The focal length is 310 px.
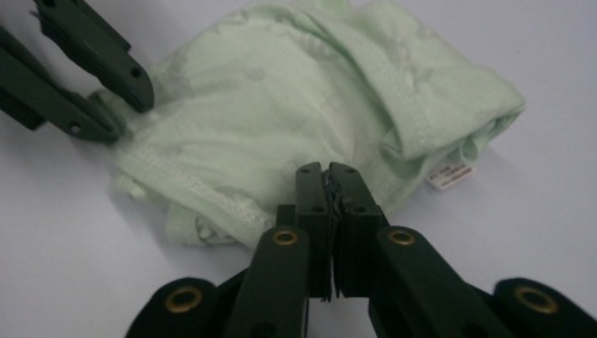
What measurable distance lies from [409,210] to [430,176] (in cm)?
1.7

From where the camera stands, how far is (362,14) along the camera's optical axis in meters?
0.101

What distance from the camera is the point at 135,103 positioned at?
108mm

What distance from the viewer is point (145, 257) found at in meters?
0.100

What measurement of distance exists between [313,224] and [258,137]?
0.112 feet

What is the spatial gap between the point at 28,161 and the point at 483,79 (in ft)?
0.511

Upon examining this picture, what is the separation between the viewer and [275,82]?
96 mm

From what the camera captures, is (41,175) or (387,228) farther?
(41,175)

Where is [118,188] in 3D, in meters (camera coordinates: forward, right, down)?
(0.102, -0.060, 0.006)

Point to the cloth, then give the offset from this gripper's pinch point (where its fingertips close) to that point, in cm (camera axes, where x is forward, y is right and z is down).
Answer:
(294,90), offset (-1.6, -1.0, -3.1)

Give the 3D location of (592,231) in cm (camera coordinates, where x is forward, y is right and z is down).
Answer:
(12.6, 12.2, 2.6)

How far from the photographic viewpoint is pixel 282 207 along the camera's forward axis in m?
0.083

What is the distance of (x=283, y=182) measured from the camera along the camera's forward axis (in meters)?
0.090

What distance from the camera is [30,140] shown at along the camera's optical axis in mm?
114

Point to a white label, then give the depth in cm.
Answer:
(451, 172), 12.5 cm

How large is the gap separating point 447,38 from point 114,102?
17.8 cm

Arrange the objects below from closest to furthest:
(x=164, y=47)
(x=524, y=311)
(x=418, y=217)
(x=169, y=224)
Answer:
(x=524, y=311)
(x=169, y=224)
(x=418, y=217)
(x=164, y=47)

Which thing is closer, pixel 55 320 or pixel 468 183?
pixel 55 320

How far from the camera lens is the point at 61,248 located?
0.098 metres
